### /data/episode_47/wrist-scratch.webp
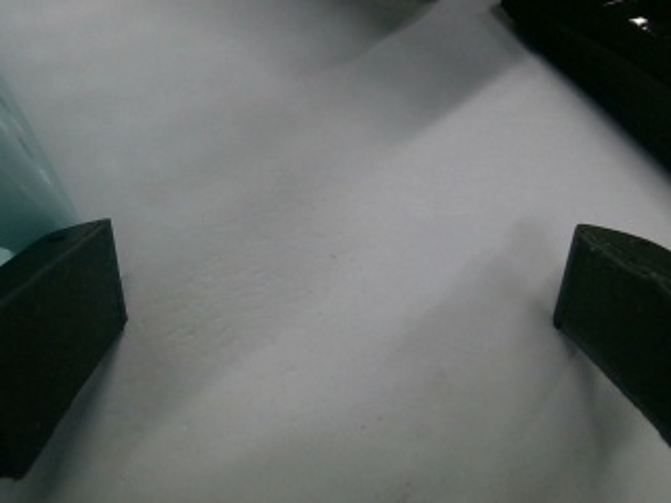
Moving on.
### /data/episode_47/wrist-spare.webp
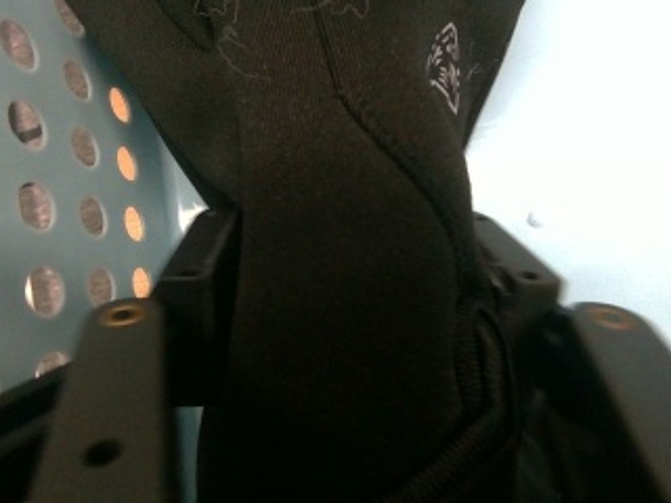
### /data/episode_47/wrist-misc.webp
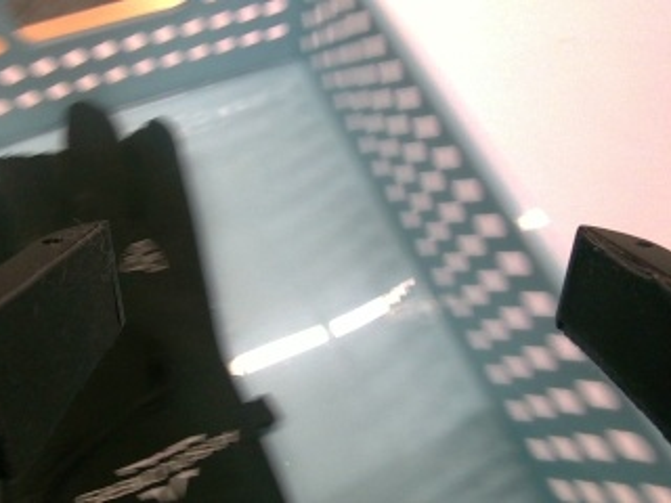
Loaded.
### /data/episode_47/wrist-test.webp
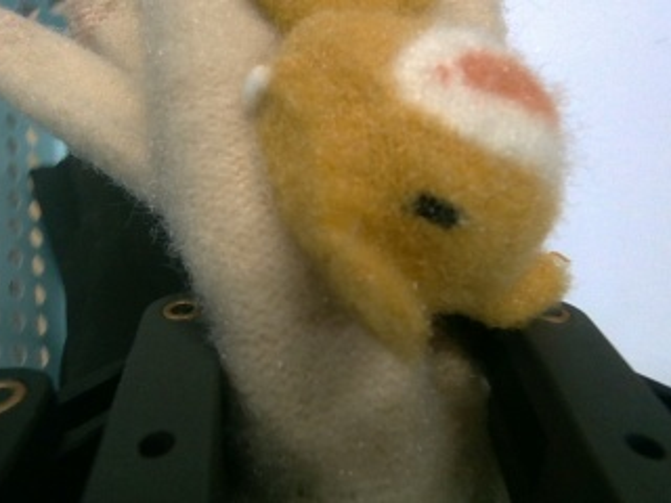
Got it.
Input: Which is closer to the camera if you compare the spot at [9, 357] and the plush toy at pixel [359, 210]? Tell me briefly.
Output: the plush toy at pixel [359, 210]
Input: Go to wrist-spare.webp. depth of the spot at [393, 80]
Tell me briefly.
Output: Estimated at 74 millimeters.
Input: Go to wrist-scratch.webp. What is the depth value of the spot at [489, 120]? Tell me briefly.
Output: That's 122 millimeters.
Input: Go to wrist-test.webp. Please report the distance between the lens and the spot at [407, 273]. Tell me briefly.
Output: The depth is 68 millimeters.
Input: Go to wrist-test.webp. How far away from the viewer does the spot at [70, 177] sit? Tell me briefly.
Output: Its depth is about 209 millimeters.
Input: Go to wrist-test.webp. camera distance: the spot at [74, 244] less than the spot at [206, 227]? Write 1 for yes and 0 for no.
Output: 0
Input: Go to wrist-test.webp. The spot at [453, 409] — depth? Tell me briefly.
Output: Somewhere near 76 millimeters.
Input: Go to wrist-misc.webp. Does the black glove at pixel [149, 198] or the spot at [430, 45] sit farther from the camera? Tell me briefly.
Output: My answer is the spot at [430, 45].
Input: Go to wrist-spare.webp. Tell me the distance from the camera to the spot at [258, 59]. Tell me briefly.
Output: Roughly 76 millimeters from the viewpoint.
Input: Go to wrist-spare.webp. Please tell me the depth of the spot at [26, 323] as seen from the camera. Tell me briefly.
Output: Looks like 70 millimeters.
